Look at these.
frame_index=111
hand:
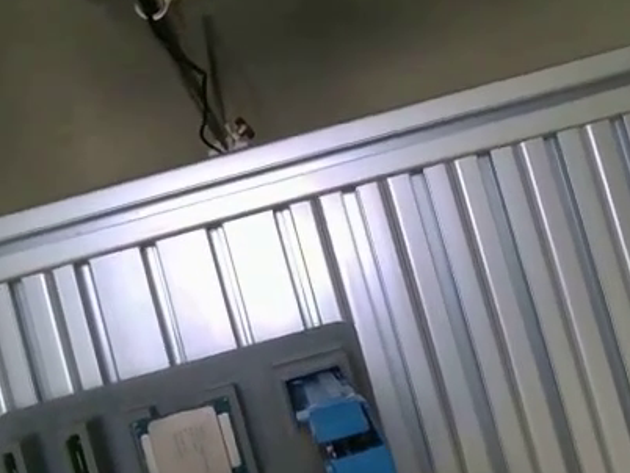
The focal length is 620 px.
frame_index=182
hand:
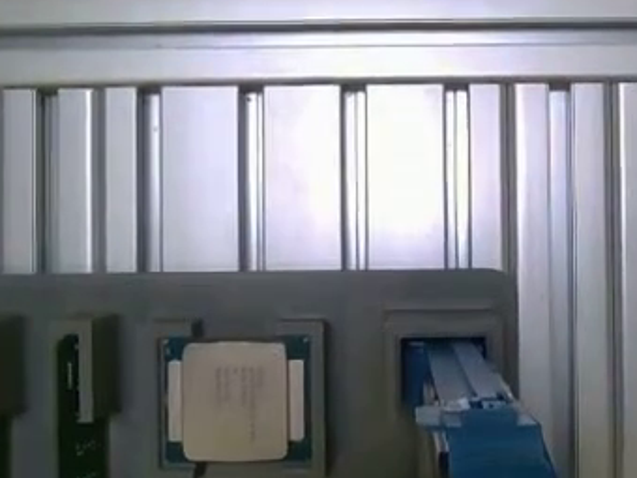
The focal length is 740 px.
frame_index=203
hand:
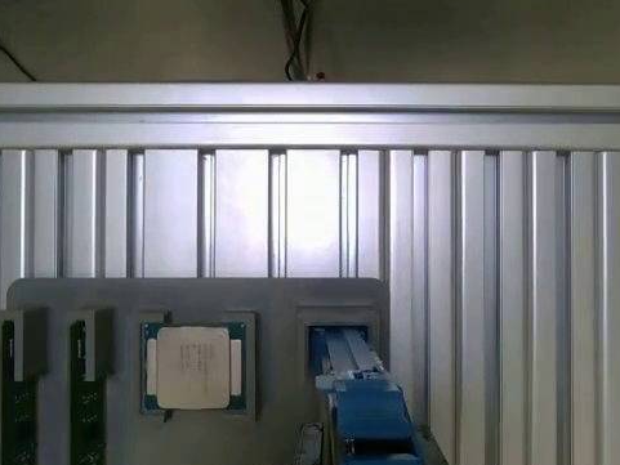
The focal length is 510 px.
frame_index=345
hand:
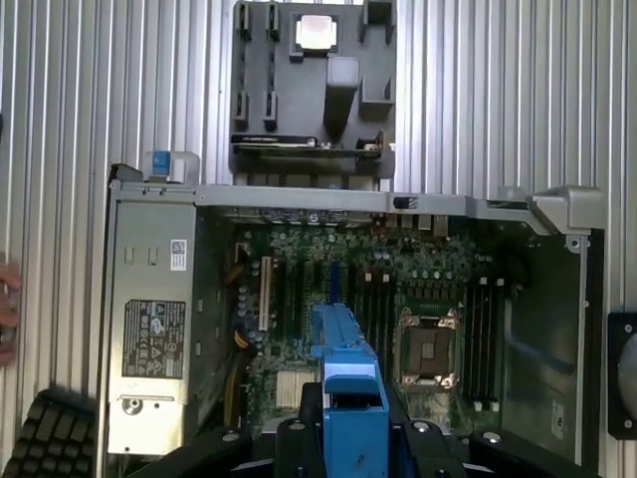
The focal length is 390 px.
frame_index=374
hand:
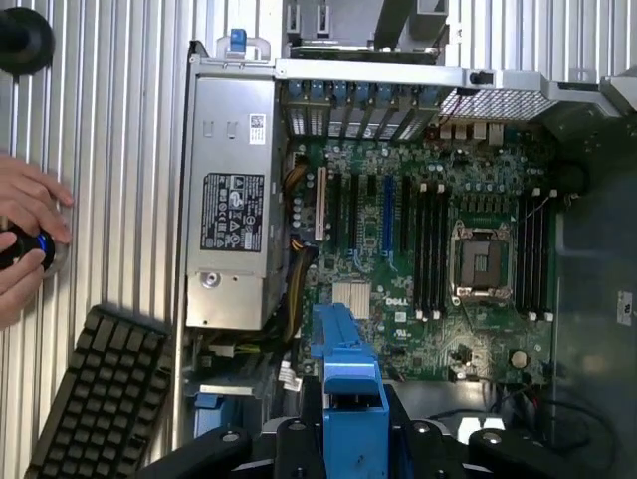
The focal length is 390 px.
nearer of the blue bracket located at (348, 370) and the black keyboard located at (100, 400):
the blue bracket
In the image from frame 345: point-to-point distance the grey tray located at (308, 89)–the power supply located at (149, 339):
33.9 centimetres
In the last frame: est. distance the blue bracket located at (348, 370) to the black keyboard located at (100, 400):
45.5 centimetres
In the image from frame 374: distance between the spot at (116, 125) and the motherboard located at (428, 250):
41.8 centimetres
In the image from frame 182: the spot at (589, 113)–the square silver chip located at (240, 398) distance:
16.6 centimetres
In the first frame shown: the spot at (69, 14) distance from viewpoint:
122.5 centimetres
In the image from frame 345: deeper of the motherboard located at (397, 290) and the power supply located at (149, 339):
the motherboard
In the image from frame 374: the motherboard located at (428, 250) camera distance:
47.1 centimetres
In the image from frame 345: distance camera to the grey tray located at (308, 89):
48.5 centimetres
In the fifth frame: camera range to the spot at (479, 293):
46.9 centimetres
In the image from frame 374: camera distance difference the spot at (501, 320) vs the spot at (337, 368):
35.9 centimetres
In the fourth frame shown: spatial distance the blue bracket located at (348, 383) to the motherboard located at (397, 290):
37.0 centimetres
